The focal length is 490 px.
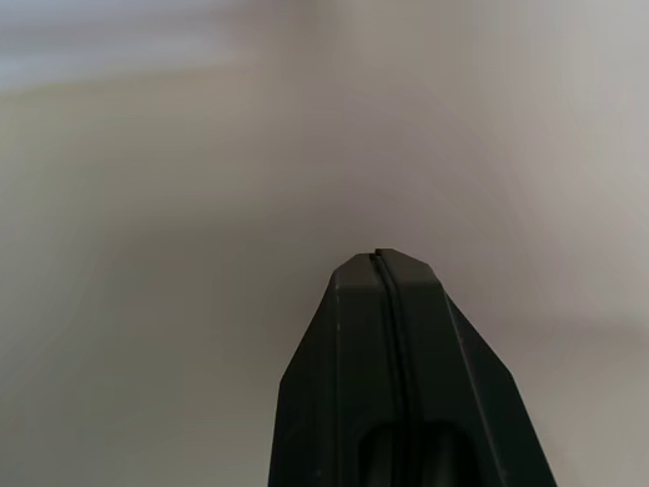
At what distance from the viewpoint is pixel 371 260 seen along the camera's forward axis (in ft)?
0.293

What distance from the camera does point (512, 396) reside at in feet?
0.204

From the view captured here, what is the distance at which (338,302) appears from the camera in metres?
0.072

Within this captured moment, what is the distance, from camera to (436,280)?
7.5cm

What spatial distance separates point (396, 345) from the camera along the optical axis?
65mm

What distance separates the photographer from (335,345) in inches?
2.60

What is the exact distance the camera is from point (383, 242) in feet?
0.316

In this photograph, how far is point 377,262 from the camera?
85 millimetres
